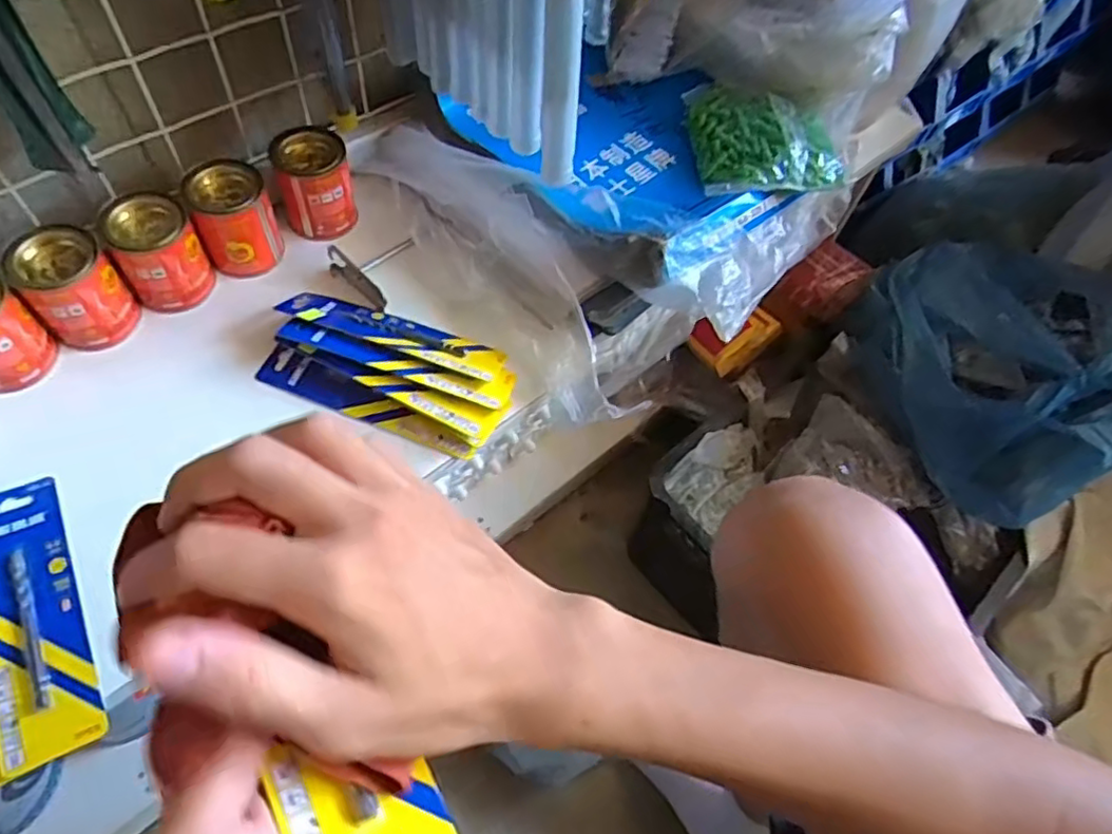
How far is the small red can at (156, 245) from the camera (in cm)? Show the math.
Endpoints: (127, 194), (187, 310)
Real size ≈ 9.3 cm
Size in the image = √((187 − 127)² + (310 − 194)²) = 131 px
Focal length ≈ 660 px
Depth = focal length × real size / size in the image = 660 × 9.3 / 131 = 46.9 cm
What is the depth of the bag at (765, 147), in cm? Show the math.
Endpoints: (695, 160), (845, 160)
Real size ≈ 12.6 cm
Size in the image = 845 − 695 = 150 px
Depth = focal length × real size / size in the image = 660 × 12.6 / 150 = 55.4 cm
